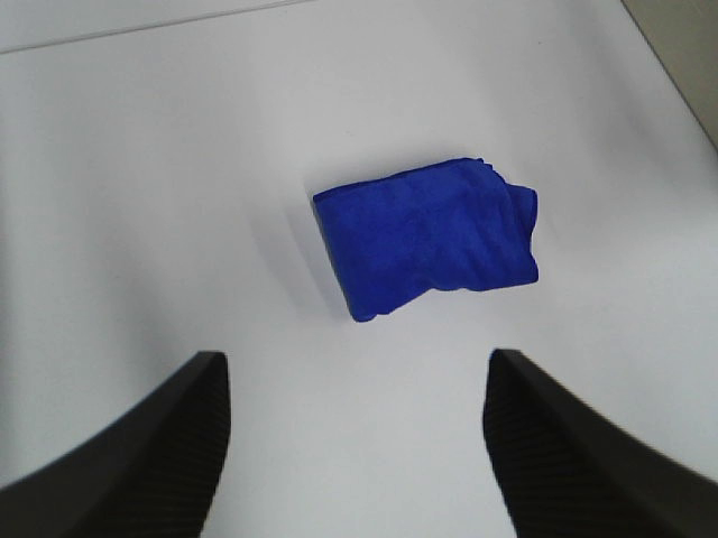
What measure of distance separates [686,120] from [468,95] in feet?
0.841

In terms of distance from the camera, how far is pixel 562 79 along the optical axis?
1.815ft

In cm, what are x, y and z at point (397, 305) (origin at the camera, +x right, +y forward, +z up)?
(3.2, 42.8, -4.7)

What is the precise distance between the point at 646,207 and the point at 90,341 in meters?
0.512

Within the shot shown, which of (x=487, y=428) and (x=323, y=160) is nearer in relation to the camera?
(x=487, y=428)

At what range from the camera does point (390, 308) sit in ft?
1.400

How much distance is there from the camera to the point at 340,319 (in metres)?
0.442

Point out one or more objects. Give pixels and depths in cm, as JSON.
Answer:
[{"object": "towel", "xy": [432, 237], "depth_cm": 42.5}]

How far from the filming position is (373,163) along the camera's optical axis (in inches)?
18.68

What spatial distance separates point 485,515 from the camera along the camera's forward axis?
0.446 meters

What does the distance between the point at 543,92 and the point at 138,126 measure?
37.2cm

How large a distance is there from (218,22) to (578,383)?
0.436 metres

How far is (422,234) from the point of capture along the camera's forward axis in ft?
1.384

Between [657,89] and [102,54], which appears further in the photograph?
[657,89]

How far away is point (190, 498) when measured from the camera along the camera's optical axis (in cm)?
9.5

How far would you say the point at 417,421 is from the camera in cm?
44.5

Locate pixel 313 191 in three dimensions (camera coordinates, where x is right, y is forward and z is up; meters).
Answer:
(-0.036, 0.455, 0.044)

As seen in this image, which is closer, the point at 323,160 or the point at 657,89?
the point at 323,160
